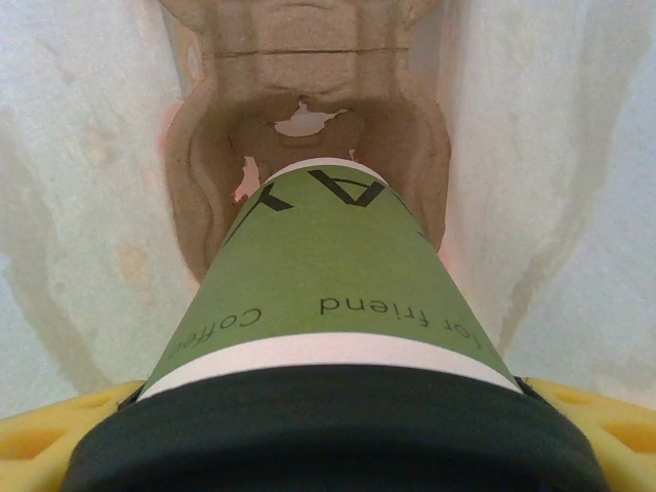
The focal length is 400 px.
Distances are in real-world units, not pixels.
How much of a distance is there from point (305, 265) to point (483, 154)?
0.176 meters

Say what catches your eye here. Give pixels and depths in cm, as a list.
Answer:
- bag (72, 205): 24.3 cm
- takeout coffee cup (328, 308): 6.6 cm

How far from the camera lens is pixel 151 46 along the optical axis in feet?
0.620

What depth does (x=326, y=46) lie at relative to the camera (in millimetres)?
169

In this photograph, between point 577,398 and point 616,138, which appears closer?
point 577,398

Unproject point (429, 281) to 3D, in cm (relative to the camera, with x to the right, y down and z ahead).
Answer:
(2.2, 0.7, 8.1)

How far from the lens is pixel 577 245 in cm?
25.5

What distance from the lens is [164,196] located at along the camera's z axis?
0.779ft

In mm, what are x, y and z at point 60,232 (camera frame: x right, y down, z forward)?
(-167, -10, 254)

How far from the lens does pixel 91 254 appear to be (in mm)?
263

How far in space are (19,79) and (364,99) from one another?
0.171 m

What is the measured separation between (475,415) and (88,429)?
0.061 meters

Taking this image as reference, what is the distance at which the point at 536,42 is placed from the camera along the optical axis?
0.184 meters

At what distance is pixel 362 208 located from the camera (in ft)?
0.325

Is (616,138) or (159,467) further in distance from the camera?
(616,138)

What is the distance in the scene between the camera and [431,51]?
0.187 m

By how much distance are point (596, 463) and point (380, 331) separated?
3.8 centimetres

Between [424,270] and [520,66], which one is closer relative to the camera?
[424,270]
